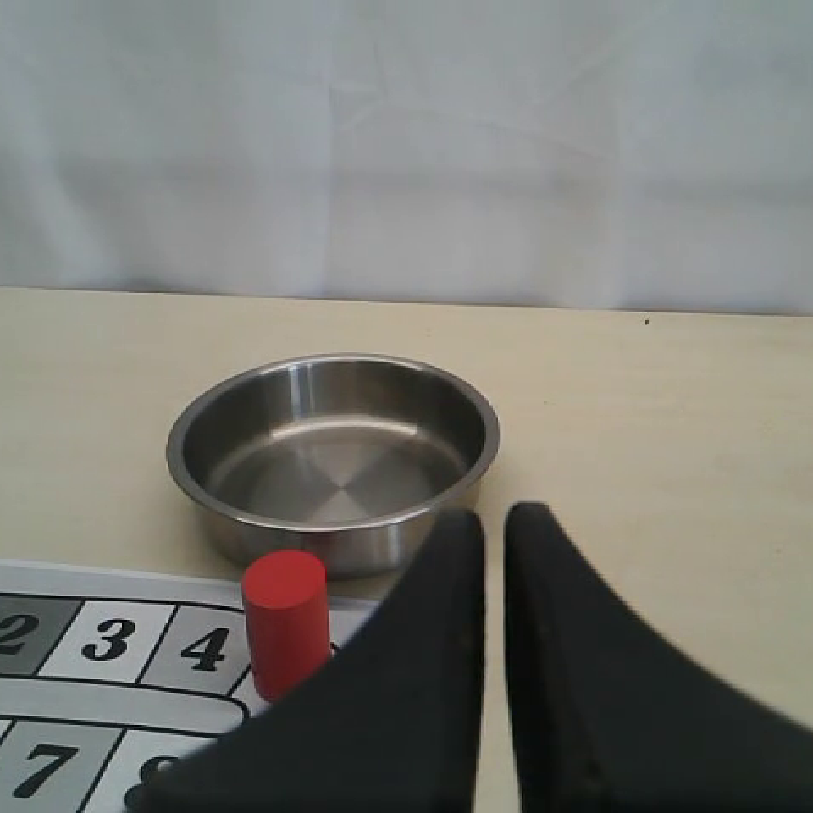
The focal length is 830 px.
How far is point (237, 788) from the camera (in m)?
0.05
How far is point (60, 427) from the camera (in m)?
0.53
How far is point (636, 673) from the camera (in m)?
0.07
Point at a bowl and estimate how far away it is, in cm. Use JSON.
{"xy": [334, 454], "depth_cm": 51.2}
